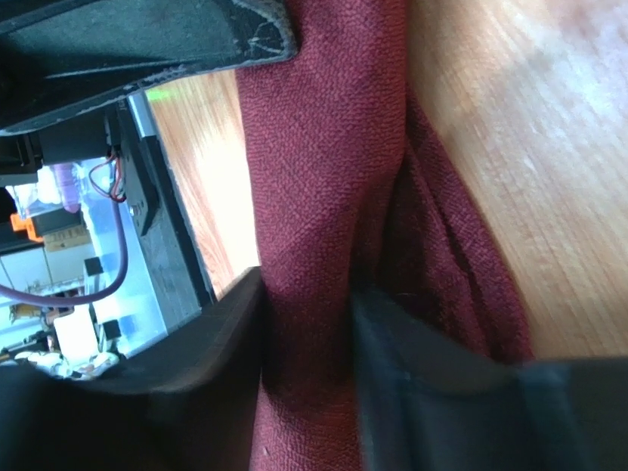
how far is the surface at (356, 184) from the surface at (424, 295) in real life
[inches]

1.4 inches

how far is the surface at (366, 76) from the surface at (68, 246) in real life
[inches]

143.3 inches

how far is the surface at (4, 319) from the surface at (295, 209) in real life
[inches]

174.7 inches

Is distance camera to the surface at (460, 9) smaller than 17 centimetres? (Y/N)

Y

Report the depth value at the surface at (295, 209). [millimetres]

117 millimetres

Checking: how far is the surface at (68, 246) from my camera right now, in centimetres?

332.6 centimetres

